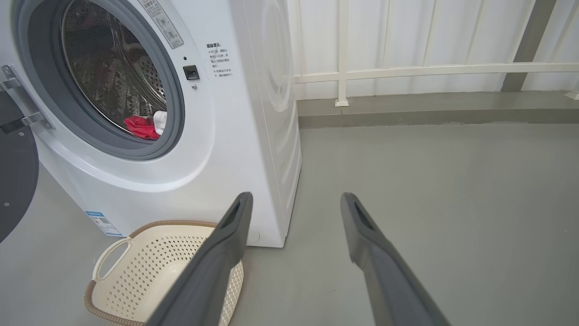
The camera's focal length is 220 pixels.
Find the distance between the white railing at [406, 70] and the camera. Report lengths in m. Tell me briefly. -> Measured from the camera, the white railing at [406, 70] is 1.162 meters away.
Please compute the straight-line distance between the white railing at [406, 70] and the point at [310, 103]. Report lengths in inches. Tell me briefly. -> As the crow flies, the white railing at [406, 70] to the point at [310, 103] is 21.6 inches.
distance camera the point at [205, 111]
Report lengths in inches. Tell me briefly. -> Relative to the camera, the point at [205, 111] sits at a depth of 16.2 inches.
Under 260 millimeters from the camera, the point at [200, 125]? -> nope
